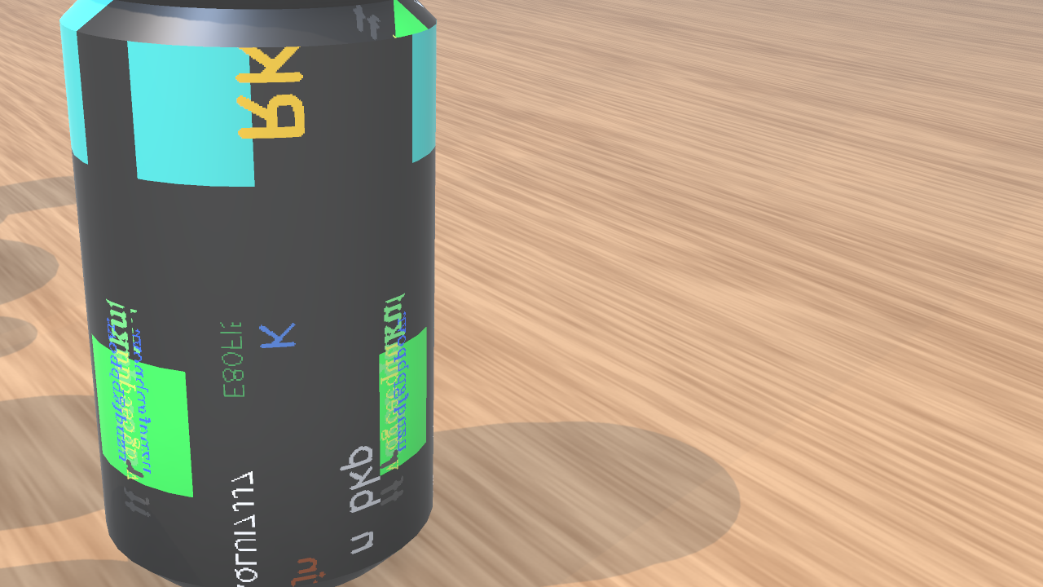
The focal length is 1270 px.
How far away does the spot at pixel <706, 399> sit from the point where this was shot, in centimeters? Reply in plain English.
In this image, the depth of the spot at pixel <706, 399> is roughly 31.8 centimetres.
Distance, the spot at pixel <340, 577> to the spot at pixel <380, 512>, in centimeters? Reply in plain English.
Straight-line distance, the spot at pixel <340, 577> to the spot at pixel <380, 512>: 1.4 centimetres.
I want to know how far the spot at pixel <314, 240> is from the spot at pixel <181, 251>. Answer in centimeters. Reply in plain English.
The distance separating the spot at pixel <314, 240> and the spot at pixel <181, 251> is roughly 2.1 centimetres.
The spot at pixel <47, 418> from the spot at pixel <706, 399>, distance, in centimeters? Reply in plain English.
distance from the spot at pixel <47, 418> to the spot at pixel <706, 399> is roughly 15.8 centimetres
